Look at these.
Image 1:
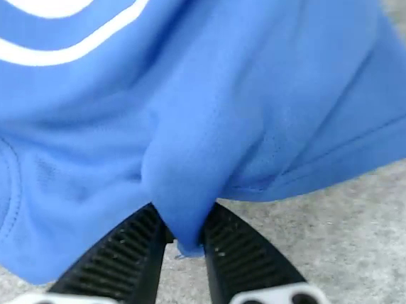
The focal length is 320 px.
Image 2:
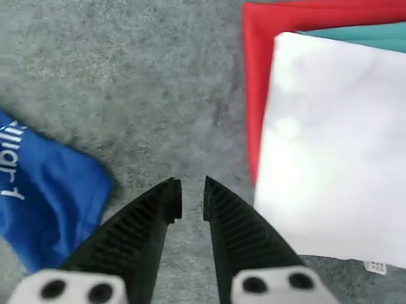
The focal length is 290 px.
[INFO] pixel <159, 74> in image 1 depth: 131 mm
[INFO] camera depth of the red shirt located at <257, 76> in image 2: 215 mm
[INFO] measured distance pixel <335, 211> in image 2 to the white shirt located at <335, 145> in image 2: 43 mm
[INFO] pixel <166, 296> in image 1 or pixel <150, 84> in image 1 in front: pixel <150, 84> in image 1
